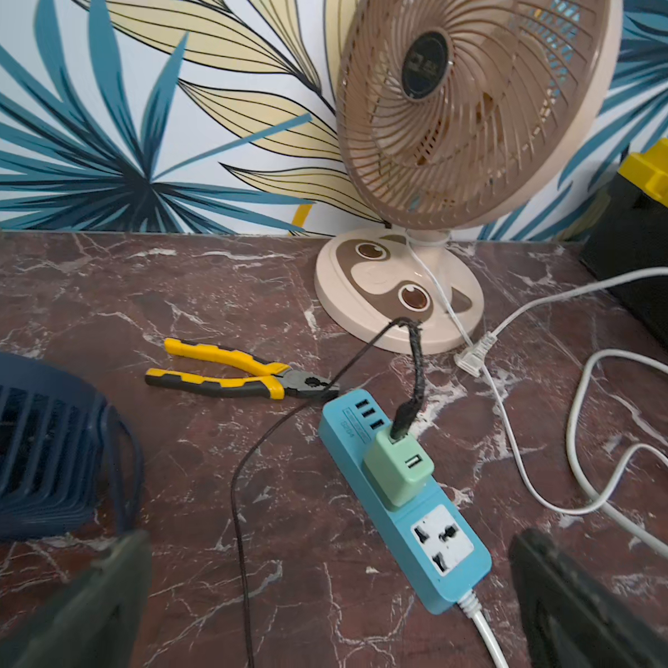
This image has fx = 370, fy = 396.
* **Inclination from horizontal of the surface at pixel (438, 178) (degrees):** 63 deg
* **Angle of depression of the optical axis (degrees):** 45 deg
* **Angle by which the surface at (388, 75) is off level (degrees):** 89 deg
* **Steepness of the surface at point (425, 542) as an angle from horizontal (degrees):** 1 deg
